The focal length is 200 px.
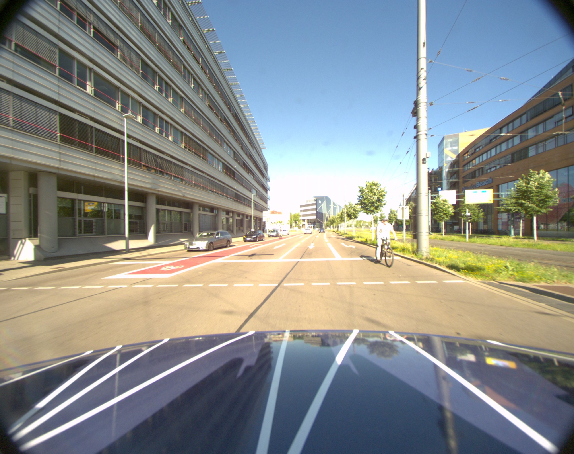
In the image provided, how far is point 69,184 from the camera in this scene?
11.3 m

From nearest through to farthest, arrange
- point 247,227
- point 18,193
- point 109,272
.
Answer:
1. point 109,272
2. point 18,193
3. point 247,227

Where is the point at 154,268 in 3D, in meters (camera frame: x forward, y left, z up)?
(9.03, 6.01, -1.74)

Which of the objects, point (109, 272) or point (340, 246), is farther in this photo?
point (340, 246)

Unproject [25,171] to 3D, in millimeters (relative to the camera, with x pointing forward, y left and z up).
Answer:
(9361, 12180, 2659)

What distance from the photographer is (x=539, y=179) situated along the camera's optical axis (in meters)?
17.7

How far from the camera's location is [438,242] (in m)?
22.6

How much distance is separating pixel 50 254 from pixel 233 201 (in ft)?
72.1

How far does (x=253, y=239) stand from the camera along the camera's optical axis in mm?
24585

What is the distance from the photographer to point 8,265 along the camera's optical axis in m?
8.98

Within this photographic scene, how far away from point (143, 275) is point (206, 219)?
18.1 m

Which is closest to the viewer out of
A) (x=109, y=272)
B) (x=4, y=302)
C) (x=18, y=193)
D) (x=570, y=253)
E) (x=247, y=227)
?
(x=4, y=302)

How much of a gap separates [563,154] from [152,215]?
5444cm

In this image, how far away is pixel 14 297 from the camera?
5.42 meters

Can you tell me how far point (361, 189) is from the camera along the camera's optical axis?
63.3 feet

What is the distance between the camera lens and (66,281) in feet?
23.2

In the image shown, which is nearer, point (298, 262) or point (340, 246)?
point (298, 262)

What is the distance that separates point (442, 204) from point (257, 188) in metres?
36.0

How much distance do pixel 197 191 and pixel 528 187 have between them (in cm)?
3010

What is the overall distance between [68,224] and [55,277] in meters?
5.50

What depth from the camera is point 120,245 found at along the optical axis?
13.4 metres

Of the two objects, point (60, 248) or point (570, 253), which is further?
point (570, 253)

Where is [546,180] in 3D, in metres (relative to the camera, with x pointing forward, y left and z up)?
(16.83, -21.59, 4.04)
